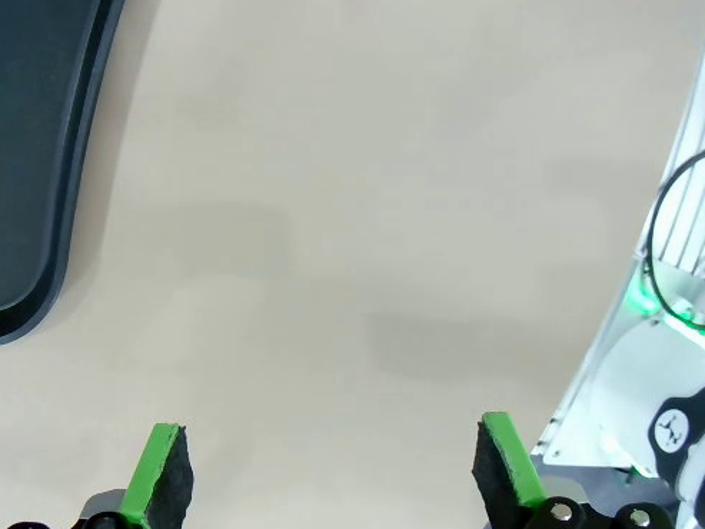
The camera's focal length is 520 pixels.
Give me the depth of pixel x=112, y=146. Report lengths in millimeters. 215 millimetres, roughly.
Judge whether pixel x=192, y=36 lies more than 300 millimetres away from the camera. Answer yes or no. No.
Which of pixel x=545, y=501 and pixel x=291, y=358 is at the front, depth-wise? Closer: pixel x=545, y=501
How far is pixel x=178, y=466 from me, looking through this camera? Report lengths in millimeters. It's 120 millimetres away.
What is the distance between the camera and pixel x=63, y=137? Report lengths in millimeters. Its depth is about 206 millimetres.
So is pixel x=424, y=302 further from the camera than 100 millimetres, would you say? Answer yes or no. Yes.
